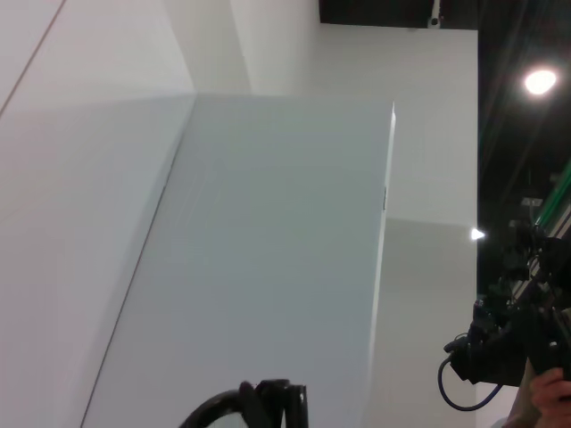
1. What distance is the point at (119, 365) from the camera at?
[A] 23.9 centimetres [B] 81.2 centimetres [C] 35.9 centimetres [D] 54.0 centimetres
B
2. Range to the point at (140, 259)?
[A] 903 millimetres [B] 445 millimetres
A
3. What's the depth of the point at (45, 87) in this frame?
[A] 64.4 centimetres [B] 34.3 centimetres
A
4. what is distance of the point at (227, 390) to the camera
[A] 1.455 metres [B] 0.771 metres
B
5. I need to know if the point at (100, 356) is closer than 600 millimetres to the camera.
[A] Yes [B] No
B
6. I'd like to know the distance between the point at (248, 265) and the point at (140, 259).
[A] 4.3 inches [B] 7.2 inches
B
